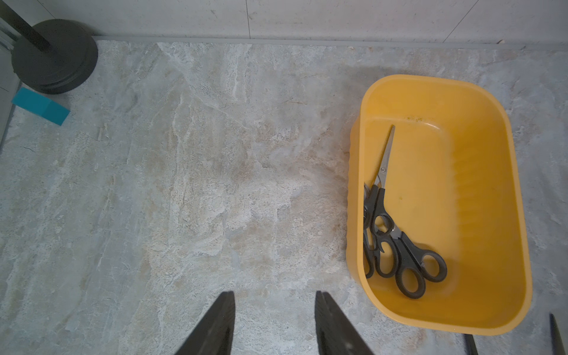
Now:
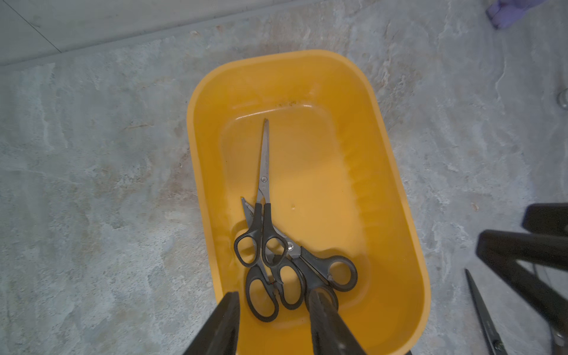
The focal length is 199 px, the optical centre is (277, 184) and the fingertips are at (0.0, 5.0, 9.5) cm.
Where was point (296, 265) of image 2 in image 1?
[395, 244]
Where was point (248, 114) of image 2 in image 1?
[381, 117]
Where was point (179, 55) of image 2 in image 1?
[336, 61]
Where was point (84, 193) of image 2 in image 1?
[249, 136]
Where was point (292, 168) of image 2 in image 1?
[406, 169]
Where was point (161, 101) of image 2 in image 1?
[316, 90]
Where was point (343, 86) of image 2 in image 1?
[477, 116]
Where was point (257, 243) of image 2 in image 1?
[367, 216]
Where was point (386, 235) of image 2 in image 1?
[487, 246]
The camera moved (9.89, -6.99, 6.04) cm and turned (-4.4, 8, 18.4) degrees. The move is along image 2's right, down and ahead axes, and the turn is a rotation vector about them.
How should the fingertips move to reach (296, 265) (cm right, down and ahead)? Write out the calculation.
In image 1: (395, 244)
Lens distortion: small
Corrected for the turn = (395, 244) rotated by (4.4, -8, -18.4) degrees = (368, 192)
Disparity in y = 192 - 265 = -73 px
Pixels from centre = 192 - 184 = 8 px
Depth = (focal length * move down - pixels from centre * move ahead) / disparity = (199 * (-6.99) - 8 * 6.04) / (-73) = (-1391.01 - 48.32) / (-73) = -1439.33 / (-73) = 19.7 cm
Right of the camera ≈ 1.9 cm
Down from the camera ≈ 7.5 cm
Offset = (right, down, depth) - fingertips = (1.9, 7.5, 19.7) - (0.0, 5.0, 9.5) = (1.9, 2.5, 10.2) cm
Between the fingers? no
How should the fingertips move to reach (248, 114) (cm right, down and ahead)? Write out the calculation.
In image 1: (381, 117)
Lens distortion: small
Corrected for the turn = (381, 117) rotated by (4.4, -8, -18.4) degrees = (323, 79)
Disparity in x = 323 - 248 = 75 px
Pixels from centre = 323 - 277 = 46 px
Depth = (focal length * move right - pixels from centre * move ahead) / disparity = (199 * 9.89 - 46 * 6.04) / 75 = (1968.11 - 277.84) / 75 = 1690.27 / 75 = 22.5 cm
Right of the camera ≈ -3.4 cm
Down from the camera ≈ -7.4 cm
Offset = (right, down, depth) - fingertips = (-3.4, -7.4, 22.5) - (0.0, 5.0, 9.5) = (-3.4, -12.4, 13.0) cm
Between the fingers? no
